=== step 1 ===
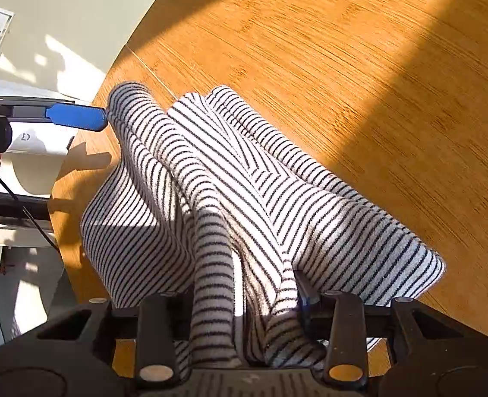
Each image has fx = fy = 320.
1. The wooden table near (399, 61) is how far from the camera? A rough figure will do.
about 0.17 m
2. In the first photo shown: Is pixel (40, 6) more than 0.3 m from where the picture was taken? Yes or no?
yes
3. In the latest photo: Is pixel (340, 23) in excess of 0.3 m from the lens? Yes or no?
no
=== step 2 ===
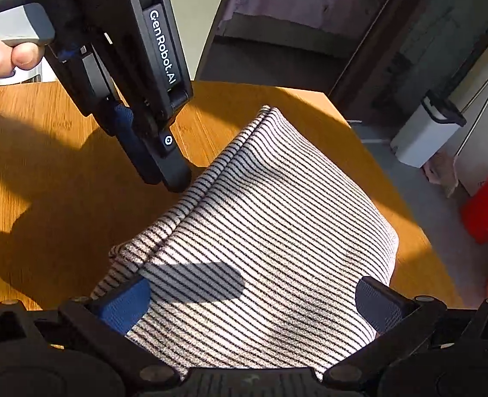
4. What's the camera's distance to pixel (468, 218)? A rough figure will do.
about 1.40 m
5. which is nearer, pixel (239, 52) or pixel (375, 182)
pixel (375, 182)
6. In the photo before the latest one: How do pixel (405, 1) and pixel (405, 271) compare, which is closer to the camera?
pixel (405, 271)
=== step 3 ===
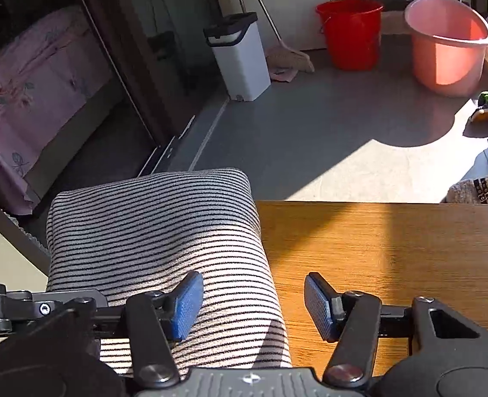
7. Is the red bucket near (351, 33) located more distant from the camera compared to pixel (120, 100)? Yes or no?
no
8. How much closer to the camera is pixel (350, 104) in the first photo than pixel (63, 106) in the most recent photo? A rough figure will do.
1.16 m
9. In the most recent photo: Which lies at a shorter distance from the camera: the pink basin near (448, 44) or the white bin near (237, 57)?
the pink basin
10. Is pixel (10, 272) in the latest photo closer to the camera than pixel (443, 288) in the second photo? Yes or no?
no
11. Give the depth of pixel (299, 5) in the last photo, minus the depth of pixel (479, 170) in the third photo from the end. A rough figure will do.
1.36 m
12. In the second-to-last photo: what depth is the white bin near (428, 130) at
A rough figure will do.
about 1.36 m
